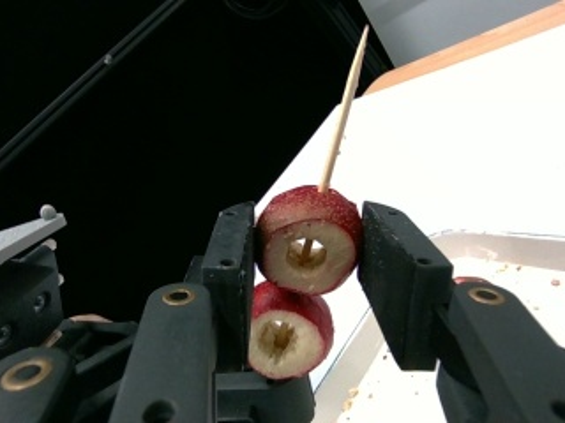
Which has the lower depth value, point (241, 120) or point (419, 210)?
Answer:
Closer: point (419, 210)
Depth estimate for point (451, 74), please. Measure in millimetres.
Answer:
Approximately 414 millimeters.
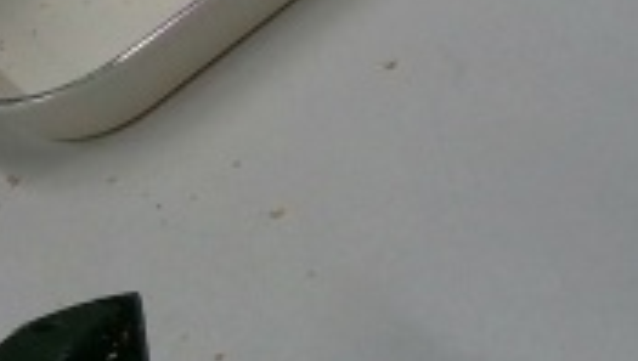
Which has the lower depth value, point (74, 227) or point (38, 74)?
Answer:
Closer: point (74, 227)
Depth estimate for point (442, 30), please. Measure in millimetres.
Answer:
Approximately 183 millimeters.
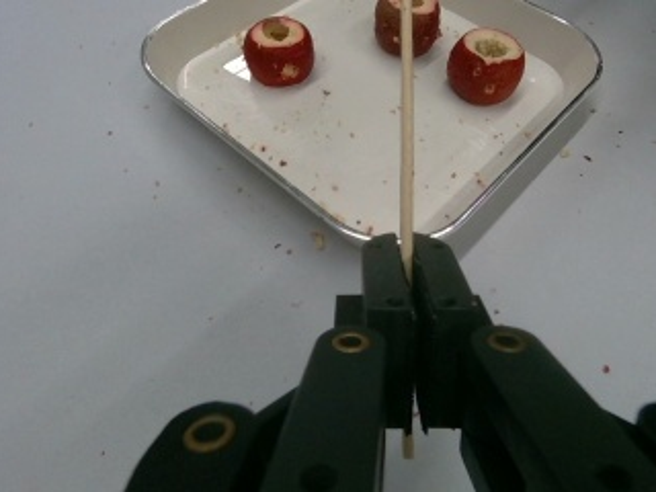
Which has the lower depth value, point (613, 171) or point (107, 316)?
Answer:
Closer: point (107, 316)
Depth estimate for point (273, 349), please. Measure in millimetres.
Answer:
Approximately 136 millimeters.
